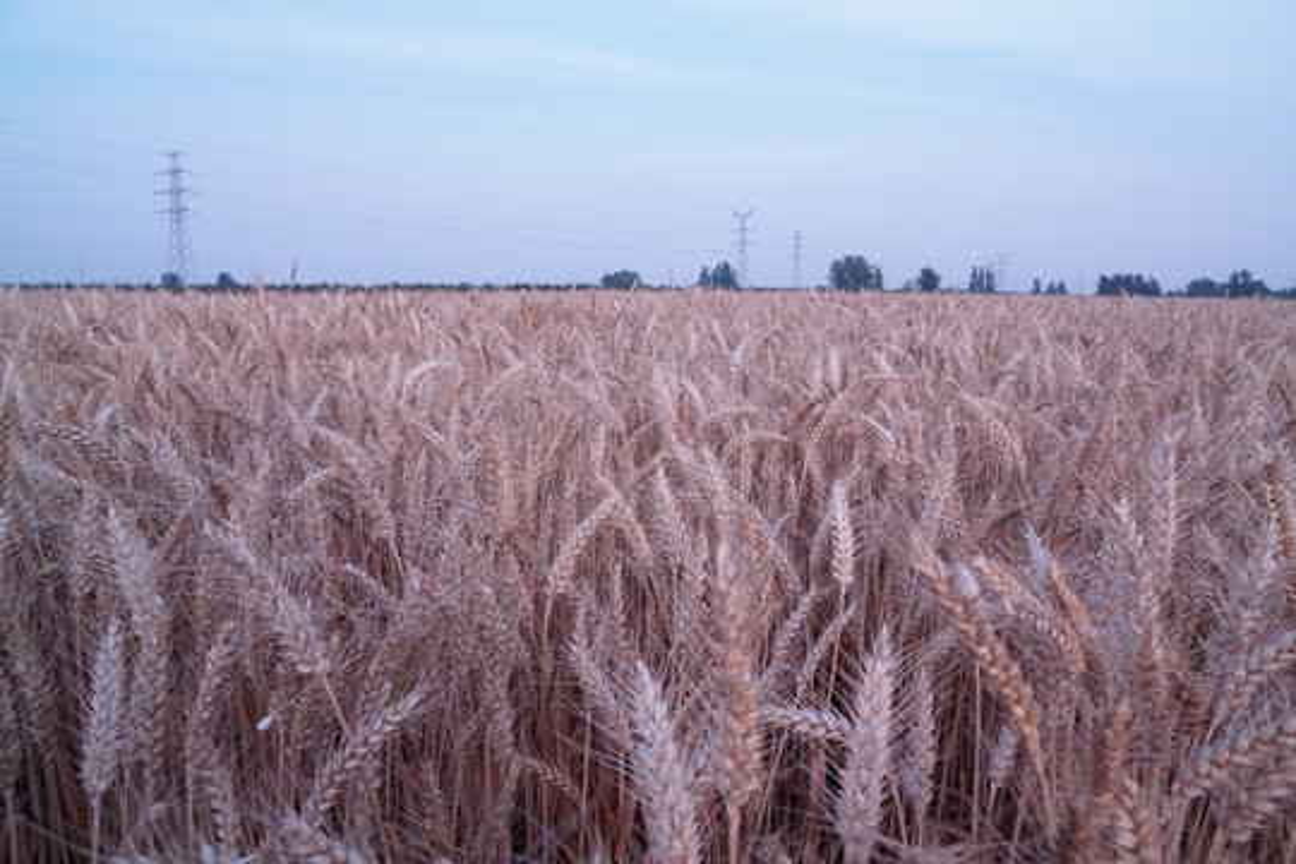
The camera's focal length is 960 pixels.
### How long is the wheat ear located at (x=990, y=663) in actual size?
9.5 centimetres

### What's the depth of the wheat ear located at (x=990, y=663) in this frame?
27.9 centimetres

